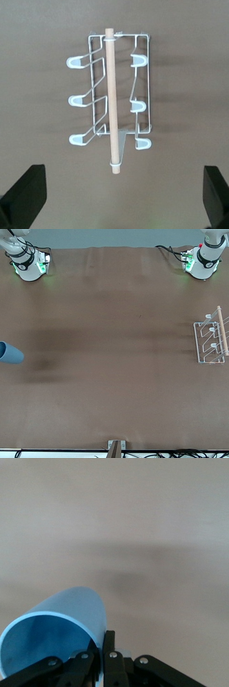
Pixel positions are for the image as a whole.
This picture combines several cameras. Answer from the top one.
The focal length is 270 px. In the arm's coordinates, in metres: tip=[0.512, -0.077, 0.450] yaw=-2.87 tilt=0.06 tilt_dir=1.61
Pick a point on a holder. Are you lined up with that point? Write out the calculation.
Holder: pixel (113, 99)
Where the gripper would land: (139, 79)
Gap right in the image ≈ -0.040 m
Gap up in the image ≈ -0.009 m
Image right, in the arm's axes = (cos(yaw), sin(yaw)) = (cos(-2.87), sin(-2.87)) = (-0.963, -0.268)
Image up, in the arm's axes = (-sin(yaw), cos(yaw)) = (0.268, -0.963)
Move = gap right × image right + gap up × image up = -0.040 × (-0.963, -0.268) + (-0.009) × (0.268, -0.963) = (0.036, 0.019) m
New position = tip + move = (0.512, -0.077) + (0.036, 0.019) = (0.548, -0.058) m
Distance to move = √(0.036² + 0.019²) = 0.041 m
Lined up (within 0.02 m)? 0.041 ≥ 0.02, so no
